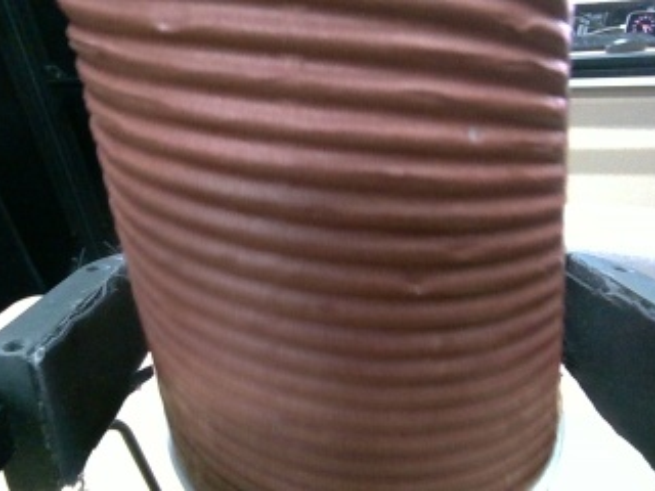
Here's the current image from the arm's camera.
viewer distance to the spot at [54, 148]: 45.9 in
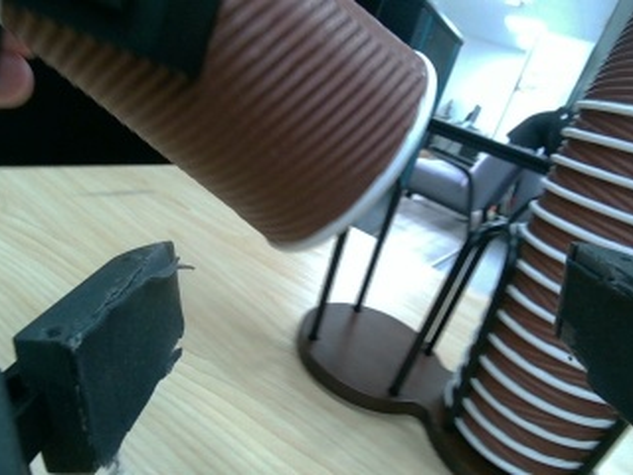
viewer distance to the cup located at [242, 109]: 4.6 in
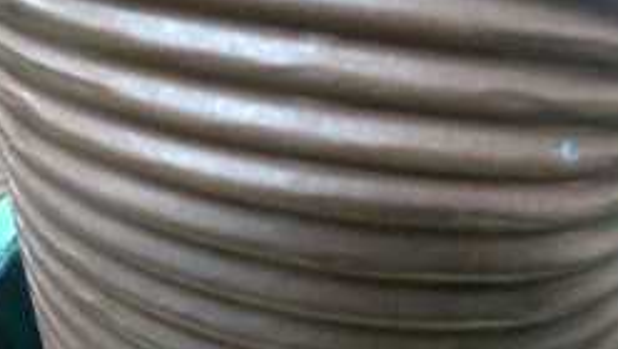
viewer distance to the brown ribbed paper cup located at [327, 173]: 1.8 in
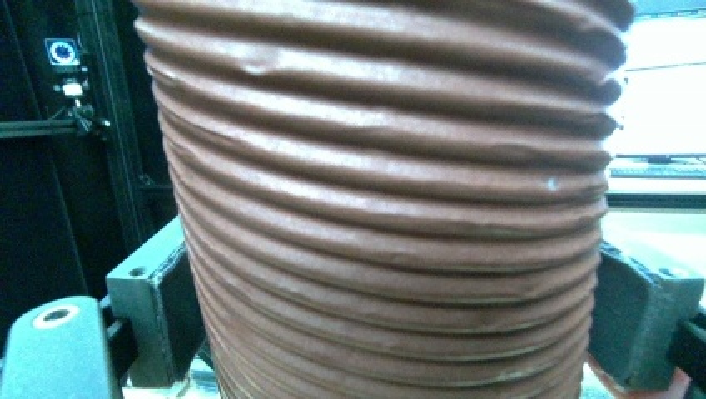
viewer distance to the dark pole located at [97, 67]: 43.4 in
